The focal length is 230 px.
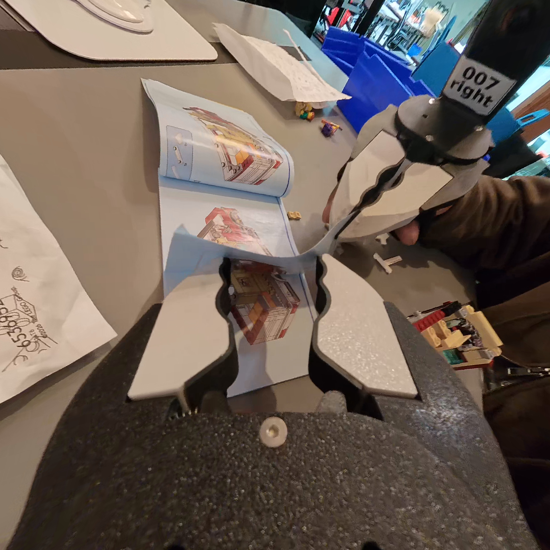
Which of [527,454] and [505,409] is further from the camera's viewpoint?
[505,409]

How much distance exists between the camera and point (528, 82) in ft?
5.811

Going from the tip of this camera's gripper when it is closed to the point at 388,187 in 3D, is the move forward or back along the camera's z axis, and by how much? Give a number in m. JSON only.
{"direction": "forward", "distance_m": 0.045}

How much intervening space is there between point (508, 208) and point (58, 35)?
0.554 metres

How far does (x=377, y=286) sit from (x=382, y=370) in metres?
0.240

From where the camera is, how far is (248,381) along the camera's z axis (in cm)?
16.4

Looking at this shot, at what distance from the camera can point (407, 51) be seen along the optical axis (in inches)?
175.65

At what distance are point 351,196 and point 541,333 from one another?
0.319m

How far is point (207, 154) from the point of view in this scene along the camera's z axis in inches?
7.65

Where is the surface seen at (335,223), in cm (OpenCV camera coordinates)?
(4.1, -3.4, 15.4)

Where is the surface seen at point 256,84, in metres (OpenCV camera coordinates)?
(-0.031, -0.313, 0.378)

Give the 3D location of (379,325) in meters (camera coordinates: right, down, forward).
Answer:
(0.037, 0.018, 0.081)

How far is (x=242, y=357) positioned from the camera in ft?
0.555

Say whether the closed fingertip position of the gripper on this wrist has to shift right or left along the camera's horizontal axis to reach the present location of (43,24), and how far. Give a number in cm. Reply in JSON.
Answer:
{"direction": "left", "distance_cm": 22.2}

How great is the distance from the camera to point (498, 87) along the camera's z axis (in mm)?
156

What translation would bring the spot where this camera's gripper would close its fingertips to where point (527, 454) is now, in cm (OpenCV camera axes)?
(25.6, 19.1, 8.9)

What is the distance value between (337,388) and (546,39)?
214 mm

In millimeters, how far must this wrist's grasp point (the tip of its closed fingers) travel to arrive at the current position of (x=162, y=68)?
314

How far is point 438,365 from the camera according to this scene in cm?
6.8

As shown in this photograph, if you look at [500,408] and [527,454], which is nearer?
[527,454]

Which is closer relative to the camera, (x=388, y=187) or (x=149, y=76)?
(x=388, y=187)

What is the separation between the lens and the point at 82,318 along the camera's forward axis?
0.411 feet

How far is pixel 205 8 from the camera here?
420 mm

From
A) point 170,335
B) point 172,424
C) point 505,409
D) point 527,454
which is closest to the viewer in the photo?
point 172,424

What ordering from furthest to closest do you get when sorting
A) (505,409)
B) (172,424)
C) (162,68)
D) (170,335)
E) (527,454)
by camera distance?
1. (162,68)
2. (505,409)
3. (527,454)
4. (170,335)
5. (172,424)

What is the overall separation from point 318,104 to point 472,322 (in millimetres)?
424

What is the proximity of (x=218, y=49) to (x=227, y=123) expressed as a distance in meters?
0.240
